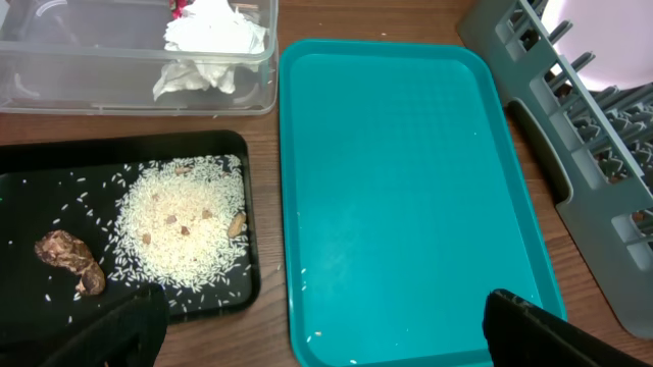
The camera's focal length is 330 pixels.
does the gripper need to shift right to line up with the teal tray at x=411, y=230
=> yes
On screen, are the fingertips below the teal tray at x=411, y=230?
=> yes
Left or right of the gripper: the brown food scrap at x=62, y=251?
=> left
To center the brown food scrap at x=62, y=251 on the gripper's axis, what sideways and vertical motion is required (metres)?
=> left by 0.240, down by 0.114
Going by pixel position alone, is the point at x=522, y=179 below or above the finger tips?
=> above
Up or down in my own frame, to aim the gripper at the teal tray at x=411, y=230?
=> down
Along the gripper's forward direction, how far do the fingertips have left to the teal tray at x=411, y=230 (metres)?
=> 0.250
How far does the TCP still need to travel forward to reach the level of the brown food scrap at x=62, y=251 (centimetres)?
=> 16.9
